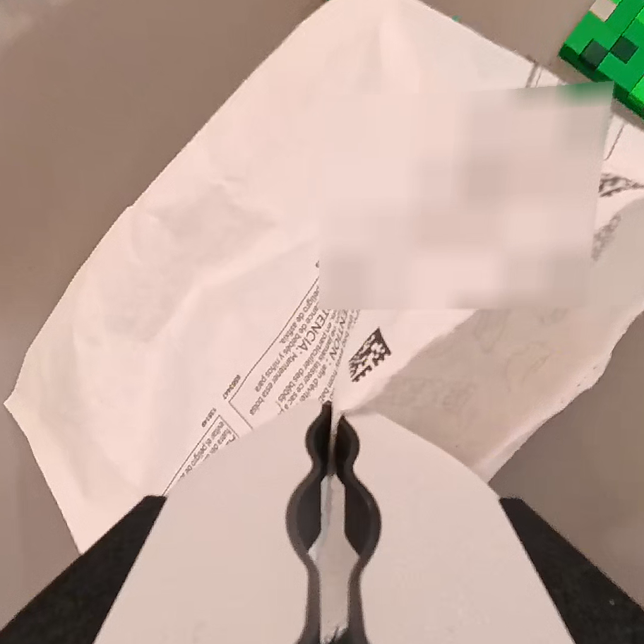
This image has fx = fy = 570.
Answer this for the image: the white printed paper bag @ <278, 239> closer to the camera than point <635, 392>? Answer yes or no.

Yes.

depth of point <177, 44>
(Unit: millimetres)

Roughly 259 mm.

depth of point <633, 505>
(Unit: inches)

Roughly 8.1 in from the viewpoint.

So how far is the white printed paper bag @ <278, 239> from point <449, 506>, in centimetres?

Around 10.4 cm, point to point.

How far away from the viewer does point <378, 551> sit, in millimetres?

79 mm.

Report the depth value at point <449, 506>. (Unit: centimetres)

8.9 cm, roughly.

